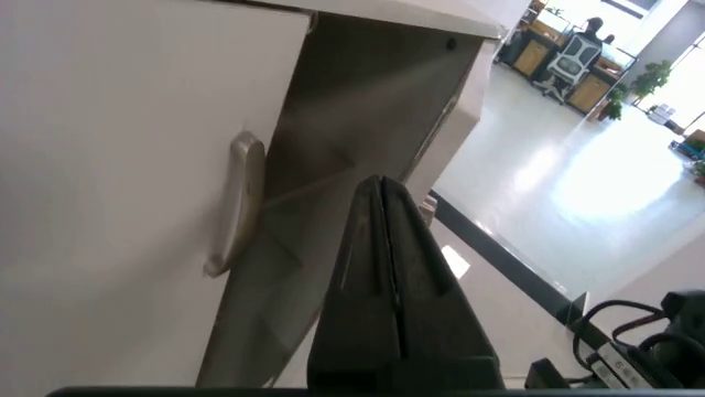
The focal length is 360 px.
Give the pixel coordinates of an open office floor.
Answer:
(573, 188)

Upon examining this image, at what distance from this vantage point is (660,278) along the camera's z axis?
117.5 cm

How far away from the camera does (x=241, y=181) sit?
0.555ft

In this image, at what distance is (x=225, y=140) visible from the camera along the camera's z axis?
152 millimetres

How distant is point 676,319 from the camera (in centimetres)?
26.4

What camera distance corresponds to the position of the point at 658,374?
0.25 metres

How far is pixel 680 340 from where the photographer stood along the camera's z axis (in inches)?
10.07

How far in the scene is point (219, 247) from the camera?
0.674 ft

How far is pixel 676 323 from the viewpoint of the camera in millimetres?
263
